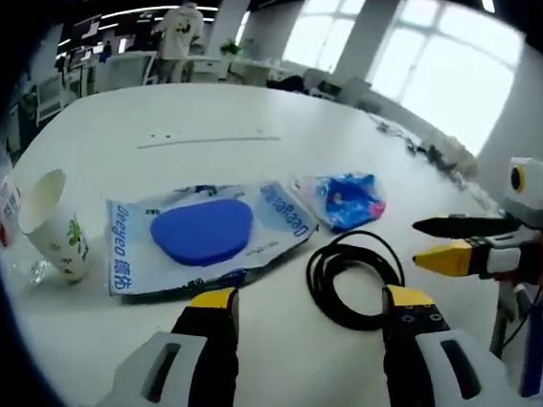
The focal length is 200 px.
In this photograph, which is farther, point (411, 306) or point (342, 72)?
point (342, 72)

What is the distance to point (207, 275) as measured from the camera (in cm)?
15.5

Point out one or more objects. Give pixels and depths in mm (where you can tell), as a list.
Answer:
- small red-and-white packet (6, 208)
- blue patterned pouch (345, 198): 288 mm
- white table (216, 112): 477 mm
- clear printed package (131, 246)
- person (181, 31)
- tilted paper cup (54, 227)

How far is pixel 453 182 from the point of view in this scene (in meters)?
0.648

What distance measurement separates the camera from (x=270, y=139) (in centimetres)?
41.6

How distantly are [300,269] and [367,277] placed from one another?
8.0 cm

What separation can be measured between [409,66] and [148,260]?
2703 millimetres

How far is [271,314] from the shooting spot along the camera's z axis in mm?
153

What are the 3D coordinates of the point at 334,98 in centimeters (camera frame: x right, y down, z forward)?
(66.8, -118.4, 197.2)

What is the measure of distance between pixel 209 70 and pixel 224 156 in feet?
8.756

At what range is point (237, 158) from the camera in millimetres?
326

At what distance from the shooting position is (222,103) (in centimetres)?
54.7

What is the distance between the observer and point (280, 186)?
25.1 cm

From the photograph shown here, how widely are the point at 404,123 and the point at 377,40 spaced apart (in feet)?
4.093

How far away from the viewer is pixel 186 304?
14.3 cm

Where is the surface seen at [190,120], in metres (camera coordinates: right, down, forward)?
(-0.192, -0.186, 0.411)

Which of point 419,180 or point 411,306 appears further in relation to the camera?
point 419,180

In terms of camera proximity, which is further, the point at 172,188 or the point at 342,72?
the point at 342,72
